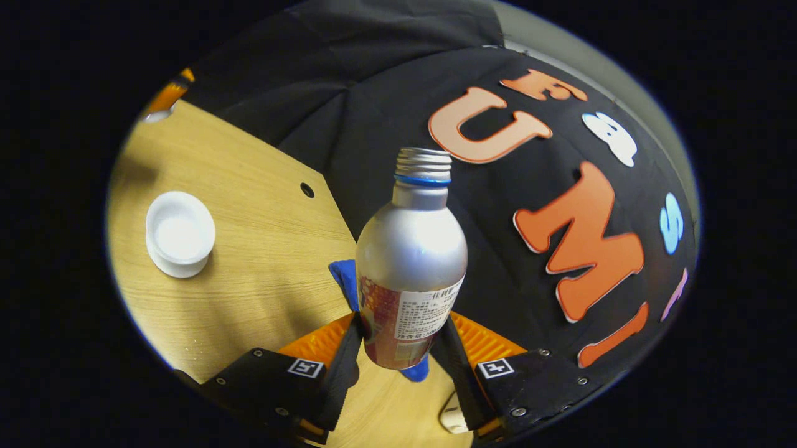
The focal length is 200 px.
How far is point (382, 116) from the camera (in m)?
0.456
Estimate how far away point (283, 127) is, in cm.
46.2
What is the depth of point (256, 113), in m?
0.434
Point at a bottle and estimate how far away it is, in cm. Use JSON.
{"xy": [411, 261], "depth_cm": 8.1}
